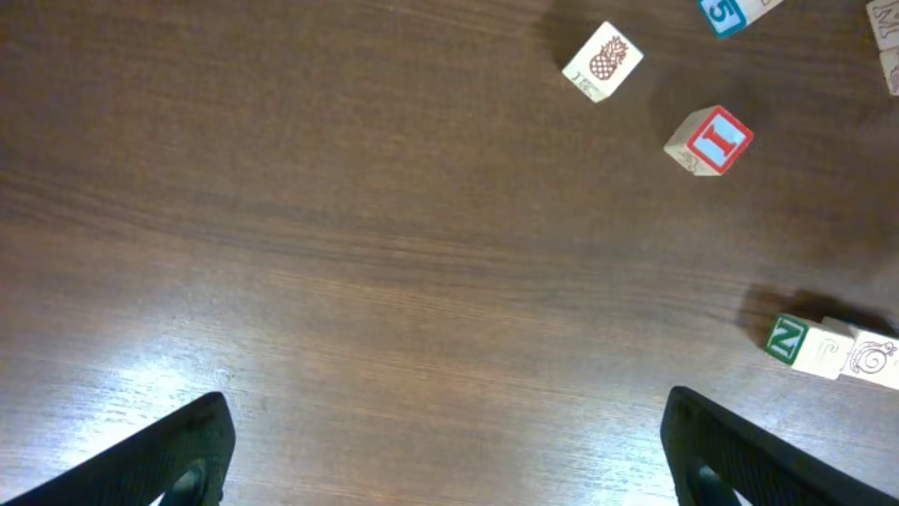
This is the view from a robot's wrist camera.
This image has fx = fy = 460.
Question: State the gripper-frame displacement from the fingertips to the pineapple block at (607, 58). [millimetres] Use signs: + is right and down and forward.
Answer: (90, -58, 213)

Question: Vertical offset of the red-bordered block at (719, 141) w.r.t. gripper axis, gripper frame. [millimetres] Use signs: + is down.
Answer: -15

Question: Along the approach direction, how far must the gripper still advance to reach the red-bordered block at (719, 141)? [millimetres]
Answer: 198

Question: Give the lateral move that would center the gripper on the red-bordered block at (719, 141). [millimetres] Use signs: + is right.
Answer: 159

